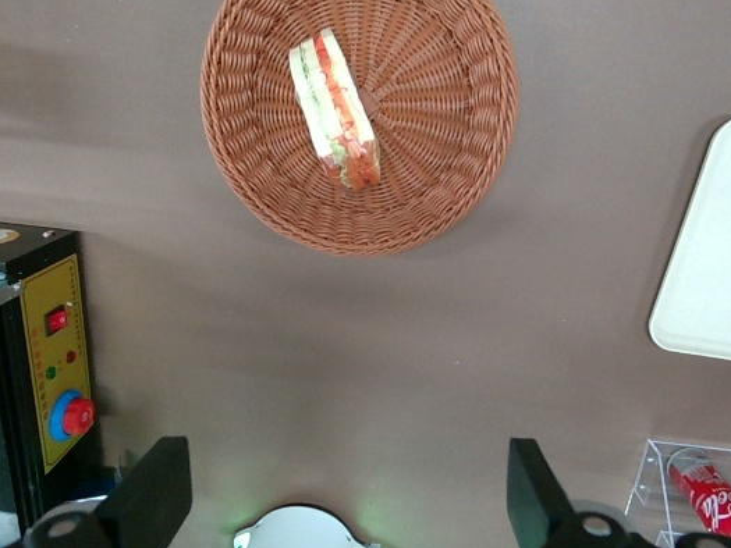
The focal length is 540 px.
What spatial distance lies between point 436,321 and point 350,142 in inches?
10.45

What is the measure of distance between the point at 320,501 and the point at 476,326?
1.074ft

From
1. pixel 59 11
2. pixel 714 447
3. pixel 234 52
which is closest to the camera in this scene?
pixel 234 52

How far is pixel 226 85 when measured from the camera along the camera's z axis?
521mm

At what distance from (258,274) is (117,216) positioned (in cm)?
16.8

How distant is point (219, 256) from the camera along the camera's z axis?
624 mm

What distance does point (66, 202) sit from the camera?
24.33 inches

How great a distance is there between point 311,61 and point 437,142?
0.15 m

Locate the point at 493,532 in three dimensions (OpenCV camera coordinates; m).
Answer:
(0.174, 0.351, 0.722)

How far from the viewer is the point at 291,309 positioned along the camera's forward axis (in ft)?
2.09

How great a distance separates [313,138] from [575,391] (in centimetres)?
43.4

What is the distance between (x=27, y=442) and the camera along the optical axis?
58.2 cm

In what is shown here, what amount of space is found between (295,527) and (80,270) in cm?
41.1

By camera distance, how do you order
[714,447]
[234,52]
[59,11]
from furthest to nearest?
[714,447] → [59,11] → [234,52]

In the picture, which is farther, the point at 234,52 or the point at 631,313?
the point at 631,313

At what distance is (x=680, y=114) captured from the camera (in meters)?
0.53

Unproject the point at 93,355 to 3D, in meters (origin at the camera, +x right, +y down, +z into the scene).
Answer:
(-0.335, 0.101, 0.683)

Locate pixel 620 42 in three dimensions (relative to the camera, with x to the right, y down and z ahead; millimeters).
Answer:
(248, -226, 510)

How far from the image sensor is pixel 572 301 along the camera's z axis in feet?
1.98

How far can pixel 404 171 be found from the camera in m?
0.56

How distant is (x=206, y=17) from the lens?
1.772 feet

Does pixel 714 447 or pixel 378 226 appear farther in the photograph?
pixel 714 447
